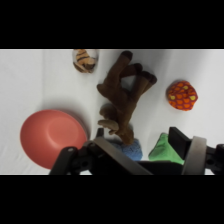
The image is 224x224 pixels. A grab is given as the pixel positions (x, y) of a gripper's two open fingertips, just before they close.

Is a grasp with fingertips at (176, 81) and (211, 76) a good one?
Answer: No

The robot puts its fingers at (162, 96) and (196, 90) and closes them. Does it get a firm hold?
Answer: Yes

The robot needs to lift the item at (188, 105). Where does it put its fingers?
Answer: [[170, 109], [192, 82]]

